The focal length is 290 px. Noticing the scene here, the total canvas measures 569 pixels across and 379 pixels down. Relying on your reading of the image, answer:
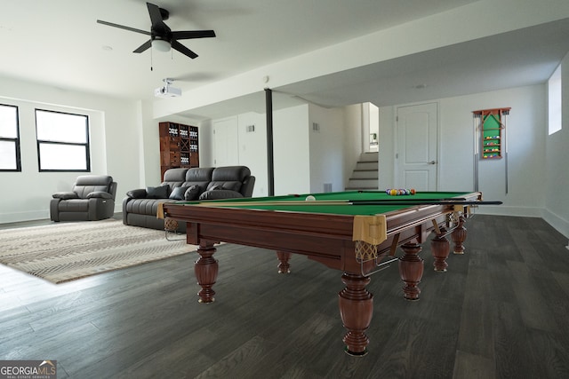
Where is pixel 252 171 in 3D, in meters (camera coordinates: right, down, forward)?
(-0.87, -0.48, 7.88)

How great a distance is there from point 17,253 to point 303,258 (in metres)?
3.08

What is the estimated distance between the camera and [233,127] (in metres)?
8.16

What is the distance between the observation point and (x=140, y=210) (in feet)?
15.2

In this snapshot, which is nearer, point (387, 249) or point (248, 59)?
point (387, 249)

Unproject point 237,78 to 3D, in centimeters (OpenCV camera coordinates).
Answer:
(-94, -224, 593)

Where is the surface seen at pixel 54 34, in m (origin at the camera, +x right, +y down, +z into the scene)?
(-3.16, -2.14, 4.04)

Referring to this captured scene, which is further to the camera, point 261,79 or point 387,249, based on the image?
point 261,79

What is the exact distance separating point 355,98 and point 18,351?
6.32m

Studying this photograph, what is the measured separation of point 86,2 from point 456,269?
4701mm

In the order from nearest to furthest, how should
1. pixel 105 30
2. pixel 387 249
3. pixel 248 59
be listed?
pixel 387 249 < pixel 105 30 < pixel 248 59

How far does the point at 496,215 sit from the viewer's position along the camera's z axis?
5.64 meters

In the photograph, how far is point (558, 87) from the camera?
4.59 metres

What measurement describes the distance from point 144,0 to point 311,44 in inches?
91.4

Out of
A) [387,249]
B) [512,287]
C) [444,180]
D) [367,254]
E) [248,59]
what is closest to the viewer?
[367,254]

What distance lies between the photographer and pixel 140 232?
4.26 m

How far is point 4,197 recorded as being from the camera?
5.87 metres

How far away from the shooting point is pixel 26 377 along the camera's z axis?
118cm

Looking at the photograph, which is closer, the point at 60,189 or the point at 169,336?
the point at 169,336

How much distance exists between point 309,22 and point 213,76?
2.76 m

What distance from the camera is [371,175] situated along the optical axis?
26.4 ft

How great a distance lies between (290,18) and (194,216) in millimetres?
3211

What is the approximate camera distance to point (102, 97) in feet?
23.6
